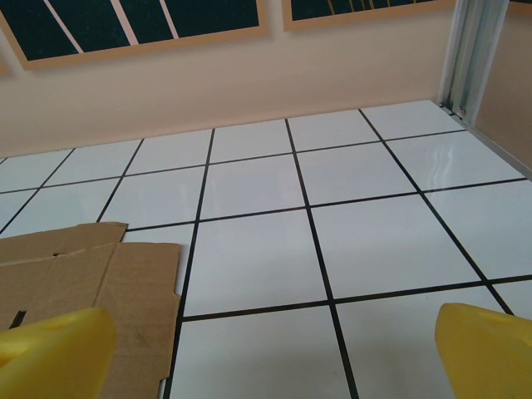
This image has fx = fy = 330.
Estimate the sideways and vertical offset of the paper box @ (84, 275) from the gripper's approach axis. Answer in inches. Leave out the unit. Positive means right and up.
[-6, -4]
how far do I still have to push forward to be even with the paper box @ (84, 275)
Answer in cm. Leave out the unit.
14
